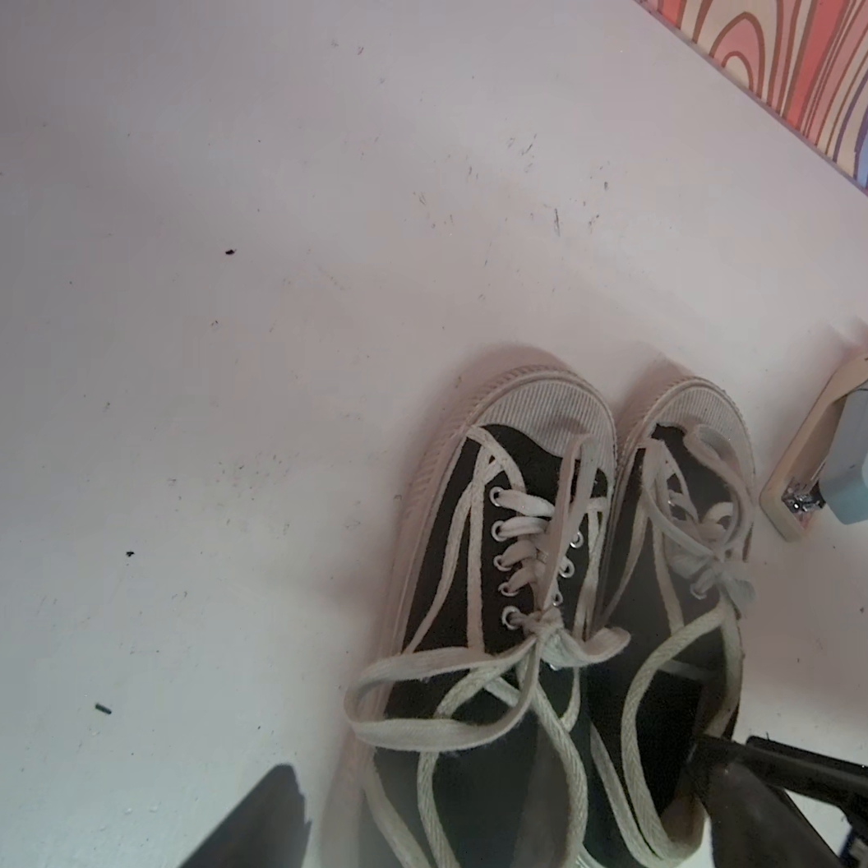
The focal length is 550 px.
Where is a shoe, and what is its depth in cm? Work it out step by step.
Position in the image: (676, 587)
Edges: (601, 622), (740, 640)
Size in pixels = √((740 - 601)² + (640 - 622)²) = 140 px
True size ≈ 6.0 cm
Distance = focal length · true size / size in pixels = 550 · 6.0 / 140 = 23.6 cm
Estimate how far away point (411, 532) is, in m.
0.24
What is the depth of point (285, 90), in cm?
28.0
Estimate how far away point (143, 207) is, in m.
0.24
